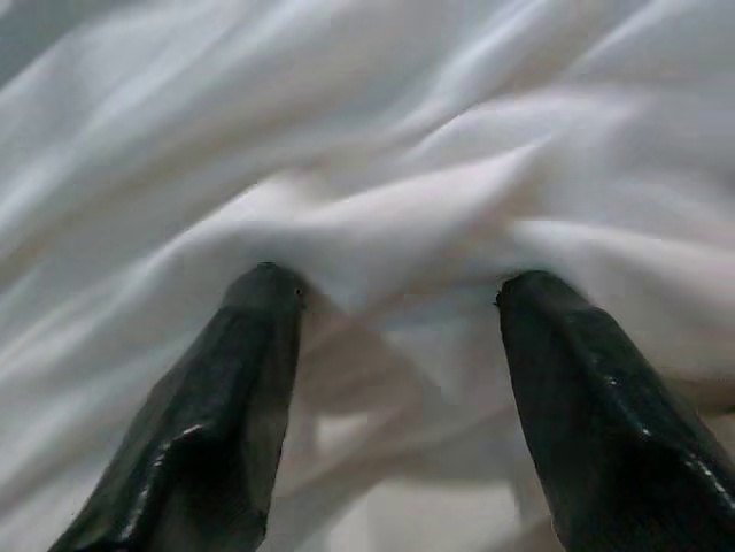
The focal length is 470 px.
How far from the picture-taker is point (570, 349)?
71 millimetres

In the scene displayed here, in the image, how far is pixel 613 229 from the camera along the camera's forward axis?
0.093m

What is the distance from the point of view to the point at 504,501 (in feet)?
0.373

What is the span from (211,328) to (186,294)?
31mm

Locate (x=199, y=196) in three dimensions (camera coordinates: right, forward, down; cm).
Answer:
(-3.5, 10.0, -1.6)

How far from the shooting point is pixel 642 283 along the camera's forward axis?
91 millimetres

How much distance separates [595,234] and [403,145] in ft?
0.136

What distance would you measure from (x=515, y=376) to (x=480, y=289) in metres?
0.019

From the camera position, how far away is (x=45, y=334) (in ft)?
0.360

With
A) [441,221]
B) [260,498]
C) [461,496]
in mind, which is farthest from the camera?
[461,496]

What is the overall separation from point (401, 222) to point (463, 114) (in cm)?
2.5

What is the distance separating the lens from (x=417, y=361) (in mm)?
107

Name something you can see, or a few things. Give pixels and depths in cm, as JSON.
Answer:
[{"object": "white garment", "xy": [379, 148], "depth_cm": 9.5}]

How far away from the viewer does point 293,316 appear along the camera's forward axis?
0.283 feet

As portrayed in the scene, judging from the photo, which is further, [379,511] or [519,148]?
[379,511]

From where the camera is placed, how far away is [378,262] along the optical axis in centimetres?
9.3

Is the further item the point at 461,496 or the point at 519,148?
the point at 461,496

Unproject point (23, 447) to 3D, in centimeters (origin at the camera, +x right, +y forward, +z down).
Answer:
(-8.0, 11.1, 4.1)
